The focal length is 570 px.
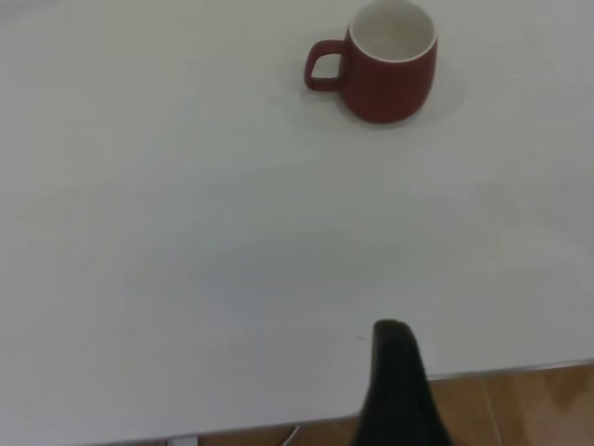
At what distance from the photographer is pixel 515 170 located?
0.525 m

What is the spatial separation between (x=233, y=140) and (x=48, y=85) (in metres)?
0.198

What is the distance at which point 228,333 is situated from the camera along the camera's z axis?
1.486ft

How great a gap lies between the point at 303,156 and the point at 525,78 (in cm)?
24.1

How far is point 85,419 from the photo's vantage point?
0.423 meters

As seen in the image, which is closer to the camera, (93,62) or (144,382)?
(144,382)

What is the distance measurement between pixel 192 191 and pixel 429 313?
0.763 feet

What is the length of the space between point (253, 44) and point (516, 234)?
0.324 m

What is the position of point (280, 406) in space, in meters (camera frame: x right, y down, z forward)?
(-0.017, 0.132, 0.427)

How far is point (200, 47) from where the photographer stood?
594 mm

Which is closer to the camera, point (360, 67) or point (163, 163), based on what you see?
point (360, 67)

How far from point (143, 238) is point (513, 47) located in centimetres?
41.7

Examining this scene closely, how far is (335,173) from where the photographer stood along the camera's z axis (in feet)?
1.719

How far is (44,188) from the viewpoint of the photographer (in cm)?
51.6

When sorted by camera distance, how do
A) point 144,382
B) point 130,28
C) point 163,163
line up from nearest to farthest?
1. point 144,382
2. point 163,163
3. point 130,28

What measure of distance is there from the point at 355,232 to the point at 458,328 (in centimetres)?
37.6

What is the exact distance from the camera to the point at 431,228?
1.629 feet

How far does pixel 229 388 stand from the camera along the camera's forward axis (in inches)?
17.06

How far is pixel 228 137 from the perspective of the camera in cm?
54.2

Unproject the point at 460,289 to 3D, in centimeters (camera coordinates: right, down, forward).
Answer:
(13.0, 4.9, 47.0)

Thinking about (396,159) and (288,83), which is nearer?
(396,159)

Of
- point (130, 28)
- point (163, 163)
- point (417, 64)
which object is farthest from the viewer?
point (130, 28)

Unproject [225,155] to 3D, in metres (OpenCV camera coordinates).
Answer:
(-0.073, -0.070, 0.533)
